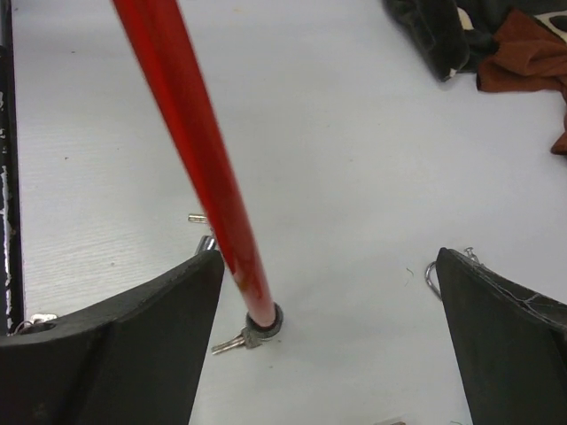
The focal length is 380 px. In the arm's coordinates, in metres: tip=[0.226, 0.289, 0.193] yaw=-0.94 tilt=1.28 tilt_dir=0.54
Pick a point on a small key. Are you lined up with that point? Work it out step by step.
Small key: pixel (247, 340)
Where the gripper would land if lowered vertically: (268, 315)
Offset right in the image: about -0.016 m
Offset up in the image: about -0.020 m
Image right, in the arm's axes = (cos(yaw), sin(yaw)) = (cos(-0.94), sin(-0.94)) = (0.590, -0.808)
Image up, in the arm's axes = (-sin(yaw), cos(yaw)) = (0.808, 0.590)
Move = offset right * image right + offset up * image up = -0.016 * (0.590, -0.808) + (-0.020) * (0.808, 0.590) = (-0.026, 0.001) m
Goal = tip + move = (0.226, 0.289) + (-0.026, 0.001) = (0.200, 0.290) m
Distance to move = sqrt((-0.026)^2 + 0.001^2) = 0.026 m
Lined up (within 0.02 m)? 0.026 >= 0.02, so no
